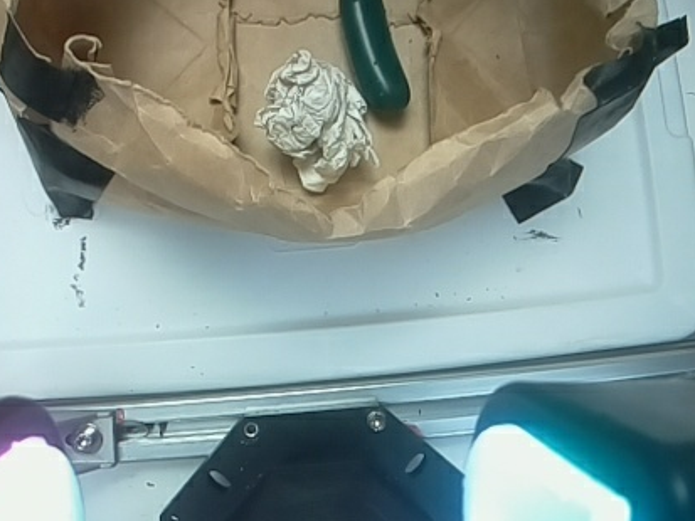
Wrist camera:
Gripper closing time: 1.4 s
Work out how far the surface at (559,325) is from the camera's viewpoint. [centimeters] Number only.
30.0

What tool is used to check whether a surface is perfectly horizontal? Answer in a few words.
A spirit level

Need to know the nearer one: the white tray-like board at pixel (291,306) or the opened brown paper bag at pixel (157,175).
opened brown paper bag

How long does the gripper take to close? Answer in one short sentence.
The gripper takes 1.4 s to close.

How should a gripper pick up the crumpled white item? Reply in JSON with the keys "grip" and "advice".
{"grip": "gentle pinch", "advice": "Come down from above, close lightly around the middle, and lift straight up without catching the bag."}

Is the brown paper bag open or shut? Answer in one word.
Open

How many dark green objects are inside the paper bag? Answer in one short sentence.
There is one dark green object inside the bag.

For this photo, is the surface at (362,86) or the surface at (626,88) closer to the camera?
surface at (626,88)

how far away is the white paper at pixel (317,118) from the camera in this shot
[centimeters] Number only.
24.5

